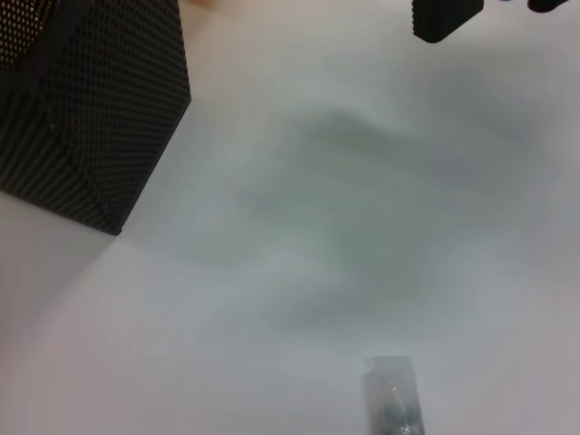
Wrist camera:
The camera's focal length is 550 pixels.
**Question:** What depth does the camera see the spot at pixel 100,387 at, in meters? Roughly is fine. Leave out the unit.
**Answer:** 0.20

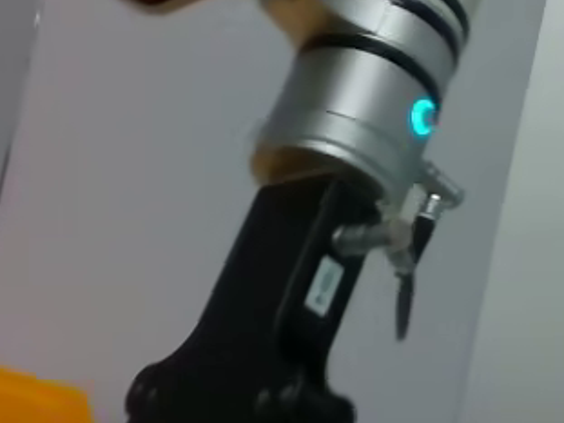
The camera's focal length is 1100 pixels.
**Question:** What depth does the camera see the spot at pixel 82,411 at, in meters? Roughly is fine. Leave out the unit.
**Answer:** 0.51

